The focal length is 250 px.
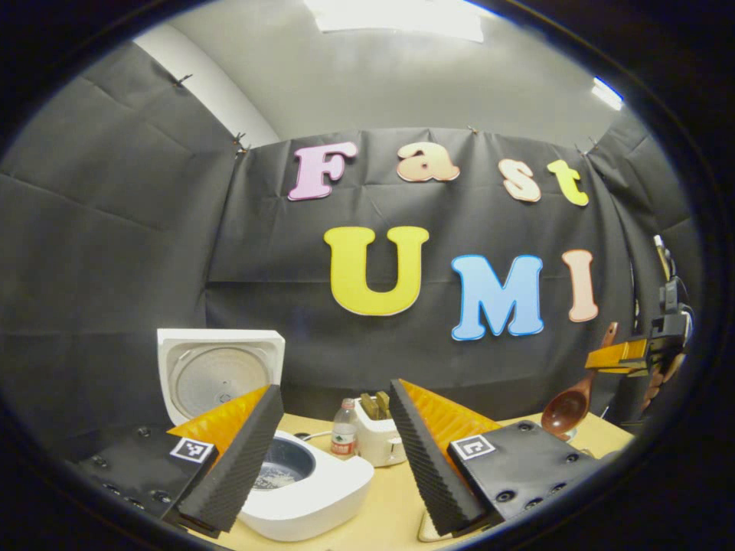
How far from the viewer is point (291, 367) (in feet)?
2.50

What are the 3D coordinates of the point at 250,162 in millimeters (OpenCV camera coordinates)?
(-602, -696, 1069)

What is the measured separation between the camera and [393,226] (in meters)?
0.84

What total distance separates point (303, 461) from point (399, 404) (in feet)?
1.40

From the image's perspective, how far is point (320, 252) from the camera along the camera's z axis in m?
0.85

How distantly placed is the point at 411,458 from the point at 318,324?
28.85 inches

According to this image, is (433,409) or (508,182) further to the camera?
(508,182)

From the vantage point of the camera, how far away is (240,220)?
958mm

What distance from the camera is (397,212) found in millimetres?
855

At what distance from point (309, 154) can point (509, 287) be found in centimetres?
106.4

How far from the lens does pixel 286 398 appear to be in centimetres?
73.8

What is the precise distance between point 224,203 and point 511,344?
4.629ft

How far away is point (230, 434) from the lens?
0.07m

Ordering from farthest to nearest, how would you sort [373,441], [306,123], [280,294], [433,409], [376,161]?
1. [306,123]
2. [376,161]
3. [280,294]
4. [373,441]
5. [433,409]

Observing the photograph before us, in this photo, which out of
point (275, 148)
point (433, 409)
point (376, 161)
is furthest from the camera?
point (275, 148)

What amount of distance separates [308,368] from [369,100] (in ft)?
9.61

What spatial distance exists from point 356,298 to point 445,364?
0.39 metres

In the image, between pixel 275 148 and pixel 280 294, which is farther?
pixel 275 148

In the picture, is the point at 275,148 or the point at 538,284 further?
the point at 275,148

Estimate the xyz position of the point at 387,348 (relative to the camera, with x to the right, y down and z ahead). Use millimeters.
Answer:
(70, 265, 752)

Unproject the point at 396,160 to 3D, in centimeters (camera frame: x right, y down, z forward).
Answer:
(13.6, -55.2, 92.9)

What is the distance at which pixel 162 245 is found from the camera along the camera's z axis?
0.64 m

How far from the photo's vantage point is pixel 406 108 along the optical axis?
2.08 metres
